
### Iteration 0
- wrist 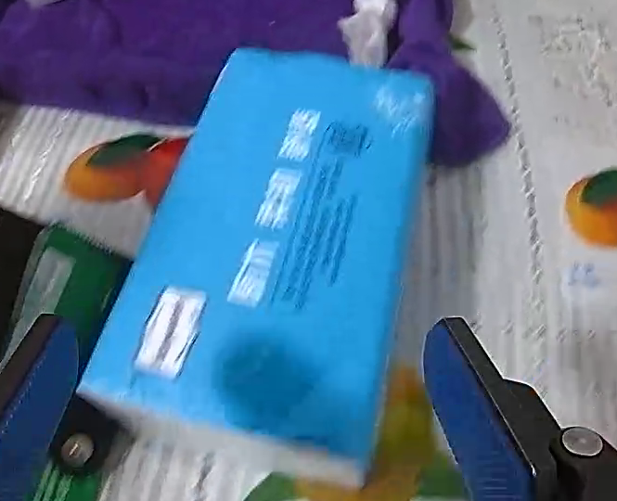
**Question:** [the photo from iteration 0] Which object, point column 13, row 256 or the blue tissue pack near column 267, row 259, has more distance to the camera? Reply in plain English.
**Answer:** The farther one is point column 13, row 256.

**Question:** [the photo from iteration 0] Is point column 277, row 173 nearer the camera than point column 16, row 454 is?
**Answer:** No.


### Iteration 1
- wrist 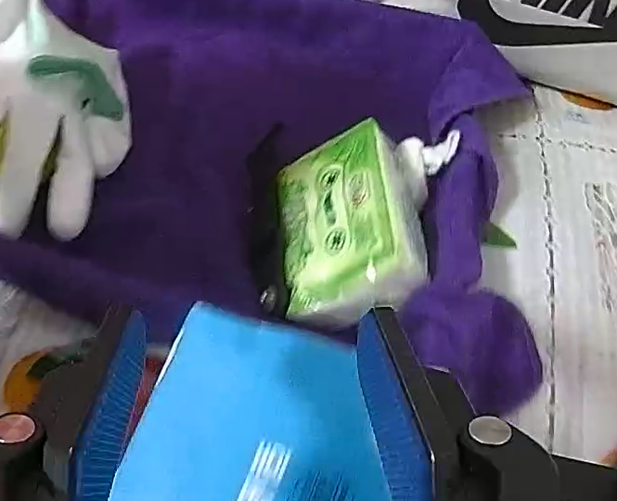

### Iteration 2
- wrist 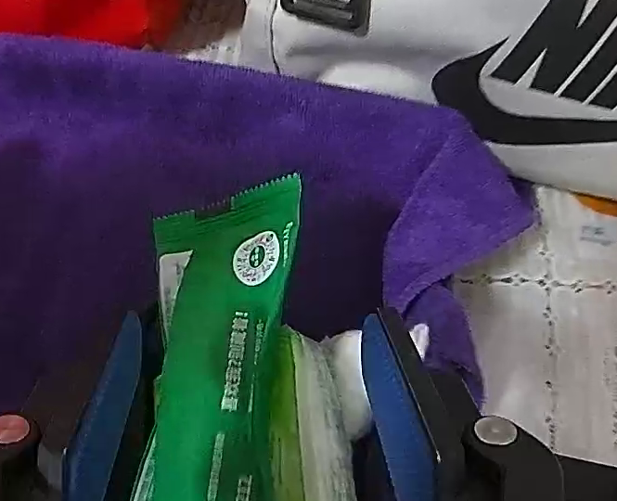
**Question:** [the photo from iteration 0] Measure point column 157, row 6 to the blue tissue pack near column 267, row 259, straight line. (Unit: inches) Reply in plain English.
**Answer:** Around 10 inches.

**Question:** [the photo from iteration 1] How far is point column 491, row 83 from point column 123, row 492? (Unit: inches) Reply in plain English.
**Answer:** Straight line: 10 inches.

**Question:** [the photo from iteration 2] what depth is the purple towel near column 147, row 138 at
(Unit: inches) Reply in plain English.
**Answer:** I'd estimate 9 inches.

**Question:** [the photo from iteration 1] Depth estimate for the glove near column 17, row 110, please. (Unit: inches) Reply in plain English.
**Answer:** 9 inches or so.

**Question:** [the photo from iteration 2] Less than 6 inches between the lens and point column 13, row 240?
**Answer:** No.

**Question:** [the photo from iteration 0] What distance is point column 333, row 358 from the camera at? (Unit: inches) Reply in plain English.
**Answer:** Depth: 6 inches.

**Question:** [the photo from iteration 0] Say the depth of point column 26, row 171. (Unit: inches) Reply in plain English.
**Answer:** 11 inches from the camera.

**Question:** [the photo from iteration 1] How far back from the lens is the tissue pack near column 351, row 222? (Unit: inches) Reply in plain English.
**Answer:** About 8 inches from the camera.

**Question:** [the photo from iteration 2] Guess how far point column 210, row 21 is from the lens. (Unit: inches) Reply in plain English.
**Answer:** Close to 11 inches.

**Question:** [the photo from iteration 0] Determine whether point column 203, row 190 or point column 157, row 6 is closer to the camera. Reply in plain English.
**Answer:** Point column 203, row 190, I think.

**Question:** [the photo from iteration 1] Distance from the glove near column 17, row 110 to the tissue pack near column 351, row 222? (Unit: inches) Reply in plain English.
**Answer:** Looks like 6 inches.

